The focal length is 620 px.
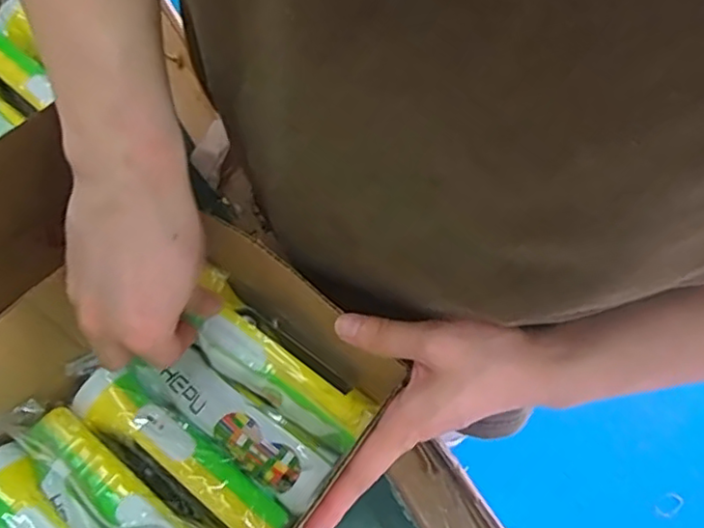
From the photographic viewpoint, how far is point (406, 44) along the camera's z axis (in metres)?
0.188

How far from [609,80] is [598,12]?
0.018 m

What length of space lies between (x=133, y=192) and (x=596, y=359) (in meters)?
0.242

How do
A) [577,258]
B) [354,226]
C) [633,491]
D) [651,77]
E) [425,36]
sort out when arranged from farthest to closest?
[633,491]
[354,226]
[577,258]
[425,36]
[651,77]

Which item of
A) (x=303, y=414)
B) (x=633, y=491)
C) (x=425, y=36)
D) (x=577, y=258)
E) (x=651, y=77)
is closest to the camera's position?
(x=651, y=77)

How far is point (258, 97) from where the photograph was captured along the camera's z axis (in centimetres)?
26.5

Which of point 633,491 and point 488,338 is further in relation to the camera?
point 633,491

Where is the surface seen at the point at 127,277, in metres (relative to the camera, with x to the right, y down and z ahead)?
(-0.113, 0.007, 0.314)

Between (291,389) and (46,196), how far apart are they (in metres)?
0.235

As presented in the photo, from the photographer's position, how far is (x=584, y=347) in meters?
0.312

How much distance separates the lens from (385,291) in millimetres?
326

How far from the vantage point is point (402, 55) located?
19.2 cm

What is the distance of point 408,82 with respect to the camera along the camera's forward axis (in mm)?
199

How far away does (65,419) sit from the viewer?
0.408 m

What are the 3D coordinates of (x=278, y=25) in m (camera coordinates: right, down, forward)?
(-0.026, -0.083, 0.217)

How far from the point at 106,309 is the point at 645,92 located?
267 mm

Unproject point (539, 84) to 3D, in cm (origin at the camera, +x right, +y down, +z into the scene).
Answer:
(5.1, -4.9, 16.7)

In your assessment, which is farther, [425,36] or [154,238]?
[154,238]

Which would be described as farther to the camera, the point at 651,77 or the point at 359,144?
the point at 359,144

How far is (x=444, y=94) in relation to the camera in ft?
0.635

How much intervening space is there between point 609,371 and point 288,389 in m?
0.186

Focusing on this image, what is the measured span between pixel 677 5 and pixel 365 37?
0.304 ft

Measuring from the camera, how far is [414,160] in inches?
8.97
